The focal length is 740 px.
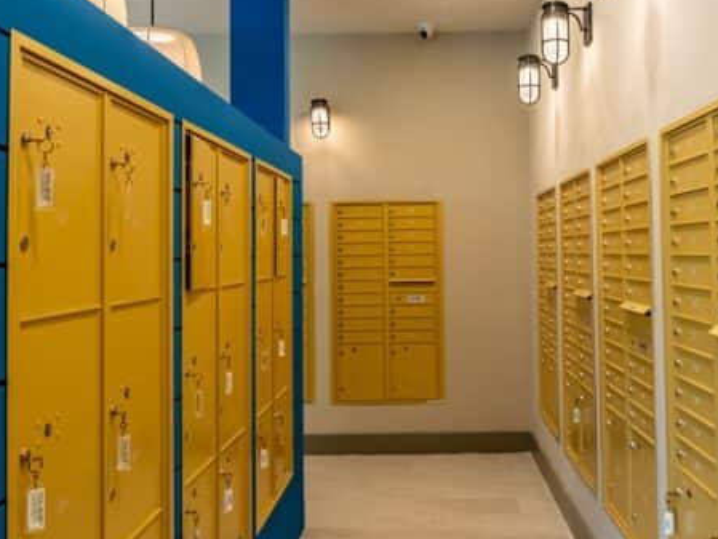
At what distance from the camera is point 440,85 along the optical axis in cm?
525

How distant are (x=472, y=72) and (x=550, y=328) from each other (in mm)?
2016

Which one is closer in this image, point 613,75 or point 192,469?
point 192,469

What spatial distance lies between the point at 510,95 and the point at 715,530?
3.95 metres

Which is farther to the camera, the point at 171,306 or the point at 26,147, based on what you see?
the point at 171,306

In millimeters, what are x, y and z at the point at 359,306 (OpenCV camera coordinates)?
(22, 264, 5309)

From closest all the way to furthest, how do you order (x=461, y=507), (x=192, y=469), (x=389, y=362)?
(x=192, y=469)
(x=461, y=507)
(x=389, y=362)

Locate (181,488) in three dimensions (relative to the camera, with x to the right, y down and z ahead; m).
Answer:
(-0.44, 0.56, 1.96)

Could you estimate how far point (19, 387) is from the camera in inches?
45.5

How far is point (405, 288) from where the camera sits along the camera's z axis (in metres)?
5.27

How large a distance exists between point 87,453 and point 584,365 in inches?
96.8

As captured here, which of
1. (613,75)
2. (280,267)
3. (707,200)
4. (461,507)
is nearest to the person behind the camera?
(707,200)

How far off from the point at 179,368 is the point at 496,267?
3.58 metres

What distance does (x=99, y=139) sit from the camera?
4.86 feet

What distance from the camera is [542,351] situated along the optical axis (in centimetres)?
454

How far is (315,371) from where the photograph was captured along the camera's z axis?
17.5 feet

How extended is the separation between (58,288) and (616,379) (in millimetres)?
2090

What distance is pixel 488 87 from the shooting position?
522cm

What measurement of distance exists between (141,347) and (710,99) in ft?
4.79

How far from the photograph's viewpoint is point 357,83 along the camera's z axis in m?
5.30

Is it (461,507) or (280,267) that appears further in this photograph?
(461,507)

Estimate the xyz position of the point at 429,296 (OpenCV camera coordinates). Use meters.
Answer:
(0.52, 0.20, 5.25)

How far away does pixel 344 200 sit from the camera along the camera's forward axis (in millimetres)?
5342
